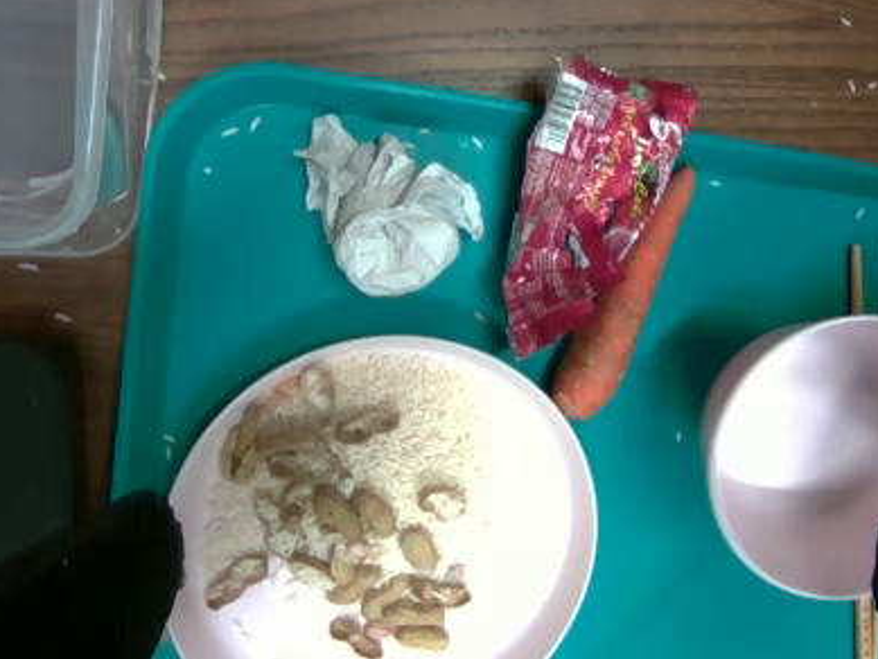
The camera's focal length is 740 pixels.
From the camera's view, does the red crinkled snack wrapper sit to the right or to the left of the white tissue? right
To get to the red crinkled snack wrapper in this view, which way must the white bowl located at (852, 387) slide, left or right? left
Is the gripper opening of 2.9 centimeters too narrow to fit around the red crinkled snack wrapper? yes
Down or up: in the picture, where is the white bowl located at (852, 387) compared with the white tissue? down
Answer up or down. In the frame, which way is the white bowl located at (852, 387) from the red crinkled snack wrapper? down
